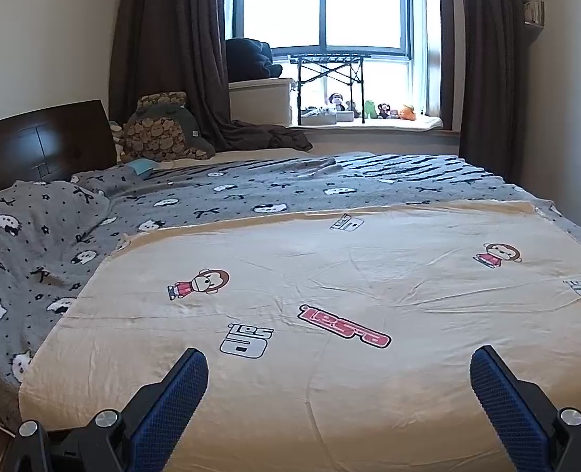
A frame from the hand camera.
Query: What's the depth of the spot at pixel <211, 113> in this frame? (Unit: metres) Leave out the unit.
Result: 1.740
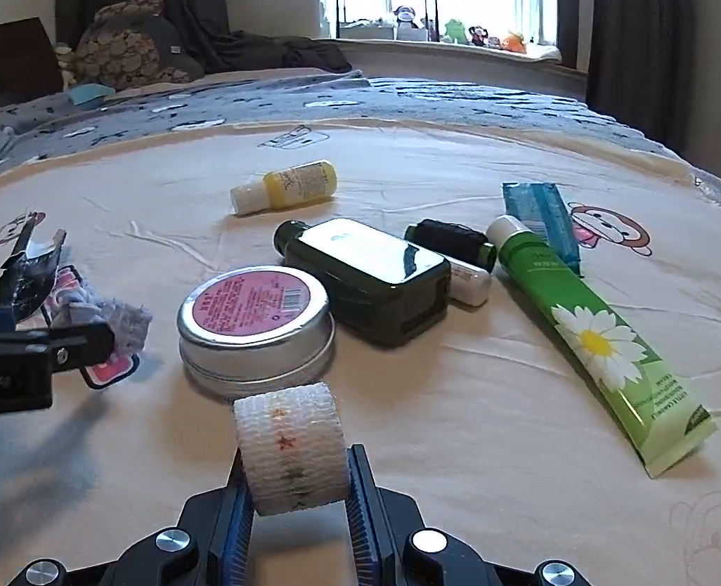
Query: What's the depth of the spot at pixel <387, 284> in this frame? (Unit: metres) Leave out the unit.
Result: 0.183
